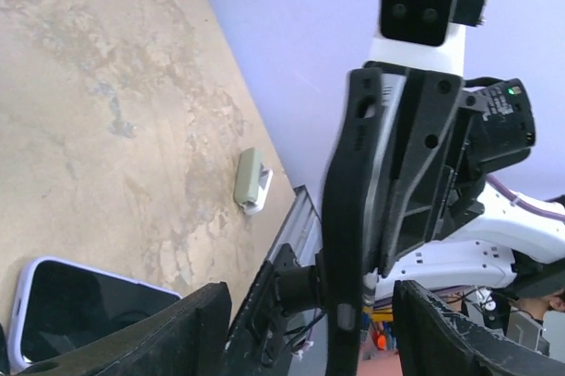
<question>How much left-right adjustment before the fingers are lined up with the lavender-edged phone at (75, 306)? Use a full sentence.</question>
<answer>The lateral shift required before the jaws line up with the lavender-edged phone at (75, 306) is 17.4 cm left.</answer>
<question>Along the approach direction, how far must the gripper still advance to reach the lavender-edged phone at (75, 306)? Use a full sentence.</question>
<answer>Along the gripper's pointing direction, the lavender-edged phone at (75, 306) lies ahead of the fingertips by 6.2 cm.</answer>
